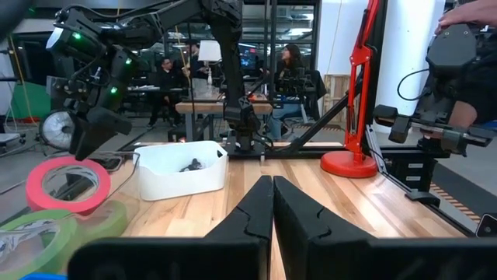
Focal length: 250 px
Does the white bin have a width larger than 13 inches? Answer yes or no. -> No
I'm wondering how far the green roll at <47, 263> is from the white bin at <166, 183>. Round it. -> Around 9 inches
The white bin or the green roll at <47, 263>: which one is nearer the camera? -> The green roll
